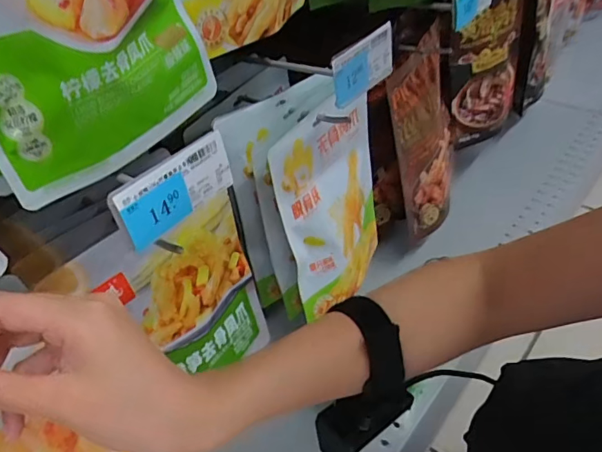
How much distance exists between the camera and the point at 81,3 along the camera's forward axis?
27.3 centimetres

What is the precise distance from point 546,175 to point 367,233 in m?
0.445

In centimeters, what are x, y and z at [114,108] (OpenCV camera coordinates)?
(-11.5, -7.3, 31.1)

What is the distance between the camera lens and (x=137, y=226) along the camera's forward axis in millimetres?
281

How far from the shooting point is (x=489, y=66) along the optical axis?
732 millimetres

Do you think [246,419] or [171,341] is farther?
[171,341]

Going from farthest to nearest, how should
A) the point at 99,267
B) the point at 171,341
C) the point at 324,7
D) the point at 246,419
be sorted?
the point at 324,7 → the point at 171,341 → the point at 99,267 → the point at 246,419

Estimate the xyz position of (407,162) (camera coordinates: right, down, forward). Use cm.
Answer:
(13.3, -7.9, 62.6)

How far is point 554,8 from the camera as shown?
906 millimetres

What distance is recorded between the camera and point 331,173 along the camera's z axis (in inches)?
20.32

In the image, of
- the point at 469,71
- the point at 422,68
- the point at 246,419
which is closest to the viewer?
the point at 246,419

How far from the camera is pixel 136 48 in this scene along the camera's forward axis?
31.3 centimetres

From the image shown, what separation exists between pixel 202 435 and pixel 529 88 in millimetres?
863

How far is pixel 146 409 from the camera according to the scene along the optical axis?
9.04 inches

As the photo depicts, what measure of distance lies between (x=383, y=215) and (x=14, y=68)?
20.40 inches

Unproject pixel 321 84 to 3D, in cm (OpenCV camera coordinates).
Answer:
(2.1, -14.2, 50.5)

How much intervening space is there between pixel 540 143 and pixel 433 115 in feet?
1.427

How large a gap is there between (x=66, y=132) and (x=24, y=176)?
0.036 meters

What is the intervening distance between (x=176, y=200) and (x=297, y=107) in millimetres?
236

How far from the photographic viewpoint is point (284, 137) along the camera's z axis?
440 millimetres

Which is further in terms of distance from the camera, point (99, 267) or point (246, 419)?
point (99, 267)

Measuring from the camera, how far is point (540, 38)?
2.726 ft

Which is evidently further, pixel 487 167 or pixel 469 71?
pixel 487 167
